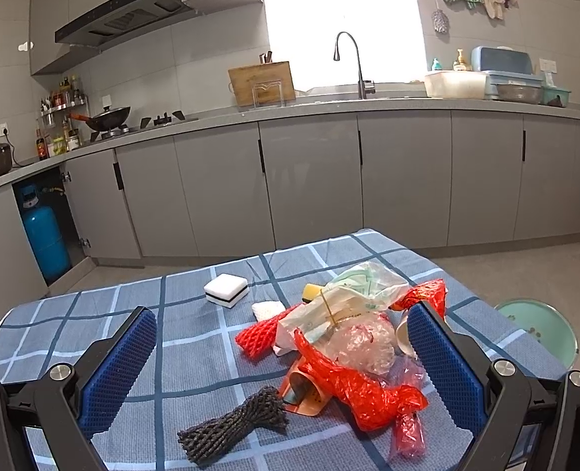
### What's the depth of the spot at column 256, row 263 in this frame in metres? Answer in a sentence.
Its depth is about 0.62 meters.

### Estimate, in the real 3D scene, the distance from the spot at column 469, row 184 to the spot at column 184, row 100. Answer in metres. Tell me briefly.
Estimated: 1.74 meters.

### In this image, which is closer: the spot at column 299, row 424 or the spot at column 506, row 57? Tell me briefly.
Closer: the spot at column 299, row 424

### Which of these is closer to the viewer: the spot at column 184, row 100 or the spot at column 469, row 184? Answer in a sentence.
That's the spot at column 469, row 184.

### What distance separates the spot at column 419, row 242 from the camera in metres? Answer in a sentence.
It's about 1.40 meters away.

